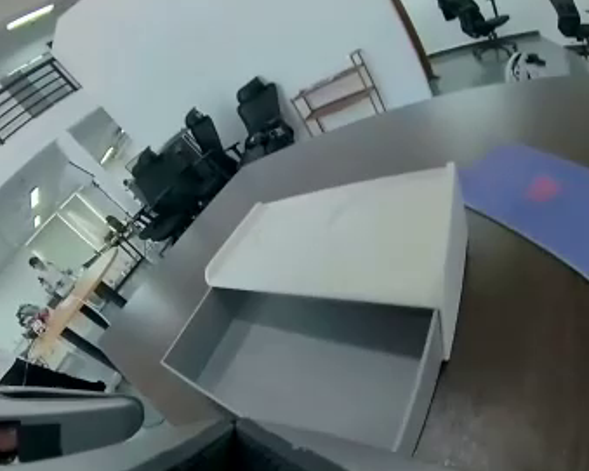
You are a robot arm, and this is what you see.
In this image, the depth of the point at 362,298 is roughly 6.9 in.
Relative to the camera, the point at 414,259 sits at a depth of 6.8 in.
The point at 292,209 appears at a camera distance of 12.5 in.
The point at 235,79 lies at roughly 105.5 in from the camera.
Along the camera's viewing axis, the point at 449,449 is 5.1 in out.
